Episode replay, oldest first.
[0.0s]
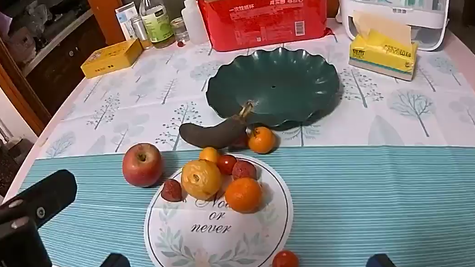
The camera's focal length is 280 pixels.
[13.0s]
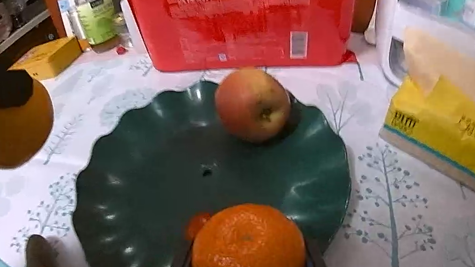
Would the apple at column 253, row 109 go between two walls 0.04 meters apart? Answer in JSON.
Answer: {"estimate": false}
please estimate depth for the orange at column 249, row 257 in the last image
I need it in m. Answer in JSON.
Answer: {"estimate_m": 0.097}
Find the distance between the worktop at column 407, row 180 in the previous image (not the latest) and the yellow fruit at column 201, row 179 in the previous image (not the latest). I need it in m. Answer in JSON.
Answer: {"estimate_m": 0.281}
